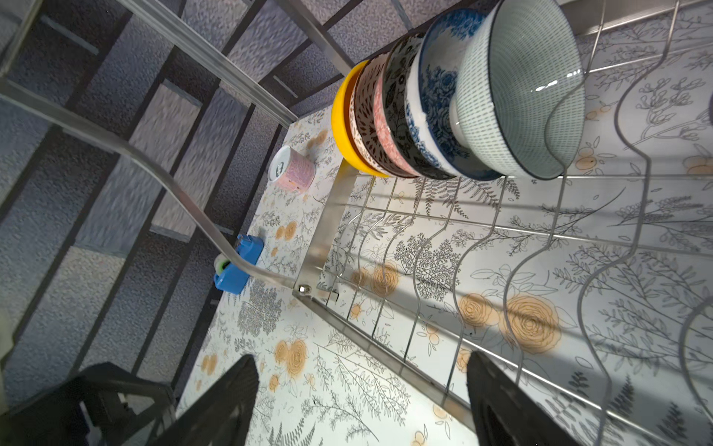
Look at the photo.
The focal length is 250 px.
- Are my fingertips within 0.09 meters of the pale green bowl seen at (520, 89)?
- nope
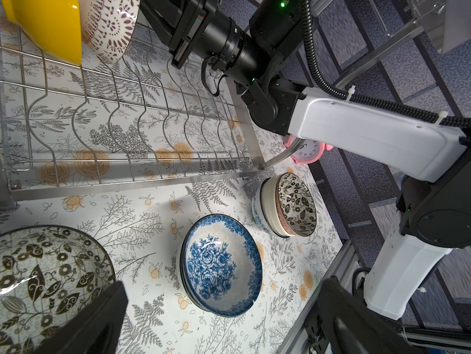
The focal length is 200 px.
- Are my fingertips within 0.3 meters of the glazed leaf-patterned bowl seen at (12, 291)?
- yep
